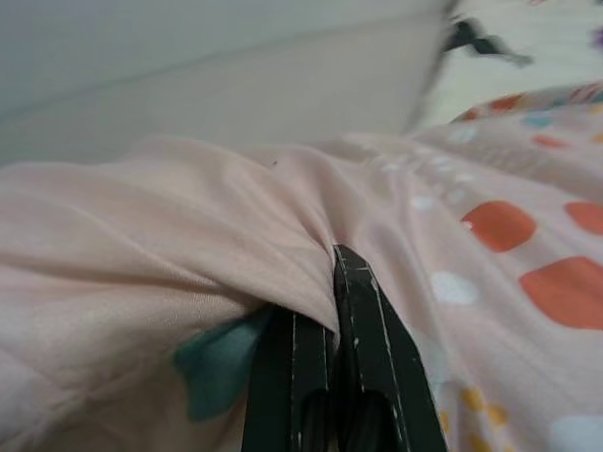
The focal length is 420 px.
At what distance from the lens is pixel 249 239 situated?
0.09 m

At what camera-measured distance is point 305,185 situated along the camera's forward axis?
5.36 inches

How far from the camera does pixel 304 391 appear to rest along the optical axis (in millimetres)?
68

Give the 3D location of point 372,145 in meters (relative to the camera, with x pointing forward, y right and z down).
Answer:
(0.168, 0.028, -0.033)

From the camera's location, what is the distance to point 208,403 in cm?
8.3

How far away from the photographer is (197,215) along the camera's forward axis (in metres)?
0.10

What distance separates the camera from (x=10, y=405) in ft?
0.24

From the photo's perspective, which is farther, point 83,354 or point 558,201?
point 558,201

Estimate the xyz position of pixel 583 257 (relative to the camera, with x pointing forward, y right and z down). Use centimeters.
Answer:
(11.6, 7.8, 0.9)

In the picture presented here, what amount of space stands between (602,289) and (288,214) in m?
0.08

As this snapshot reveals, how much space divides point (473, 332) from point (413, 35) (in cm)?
81.0

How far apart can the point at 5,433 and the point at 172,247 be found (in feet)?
0.14

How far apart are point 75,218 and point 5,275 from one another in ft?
0.06

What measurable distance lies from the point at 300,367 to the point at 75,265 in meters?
0.05

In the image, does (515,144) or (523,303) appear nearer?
(523,303)

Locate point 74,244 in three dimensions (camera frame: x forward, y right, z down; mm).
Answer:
(89, -49, 4)

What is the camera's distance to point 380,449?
6.6 cm

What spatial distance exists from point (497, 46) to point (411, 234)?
0.65m

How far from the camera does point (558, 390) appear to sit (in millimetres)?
87

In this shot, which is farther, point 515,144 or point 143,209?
point 515,144

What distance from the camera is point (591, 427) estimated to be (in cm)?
8.2

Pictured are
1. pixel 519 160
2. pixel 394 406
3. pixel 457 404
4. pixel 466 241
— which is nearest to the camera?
pixel 394 406

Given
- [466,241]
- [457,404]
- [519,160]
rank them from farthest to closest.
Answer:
[519,160]
[466,241]
[457,404]
